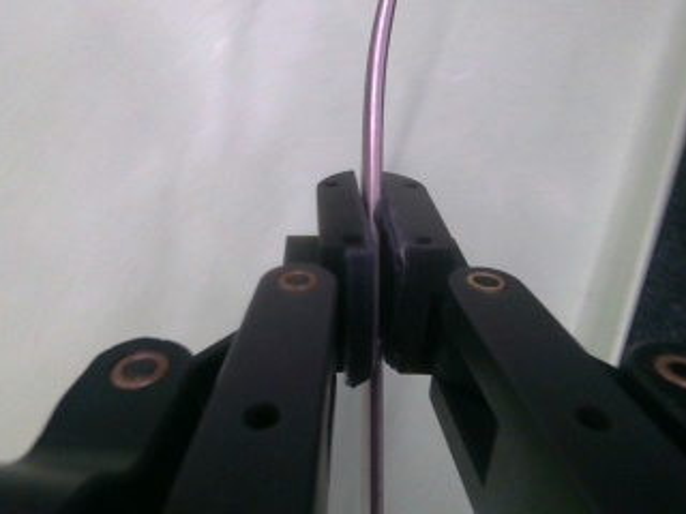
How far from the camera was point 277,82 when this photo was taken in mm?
157

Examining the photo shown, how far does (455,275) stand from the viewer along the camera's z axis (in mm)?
82

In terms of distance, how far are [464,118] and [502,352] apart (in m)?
0.120

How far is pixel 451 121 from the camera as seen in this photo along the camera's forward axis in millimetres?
164

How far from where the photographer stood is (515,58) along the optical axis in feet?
0.562

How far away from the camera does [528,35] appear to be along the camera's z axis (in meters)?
0.173

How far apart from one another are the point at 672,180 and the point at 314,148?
0.486ft

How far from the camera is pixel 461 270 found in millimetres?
83

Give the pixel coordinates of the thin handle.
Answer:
(374, 97)

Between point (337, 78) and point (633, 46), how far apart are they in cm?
11.7

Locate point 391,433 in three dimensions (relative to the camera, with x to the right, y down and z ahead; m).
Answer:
(0.015, 0.056, 0.147)

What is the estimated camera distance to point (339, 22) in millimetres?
163

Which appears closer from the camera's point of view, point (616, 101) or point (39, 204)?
point (39, 204)

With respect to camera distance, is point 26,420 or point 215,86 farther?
point 215,86

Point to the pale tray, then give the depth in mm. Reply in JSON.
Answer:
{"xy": [95, 161], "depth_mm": 144}

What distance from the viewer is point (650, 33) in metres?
0.182

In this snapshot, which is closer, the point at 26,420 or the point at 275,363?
the point at 275,363

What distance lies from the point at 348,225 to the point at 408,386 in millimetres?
80

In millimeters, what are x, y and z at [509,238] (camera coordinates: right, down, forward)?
(57, -6, 162)
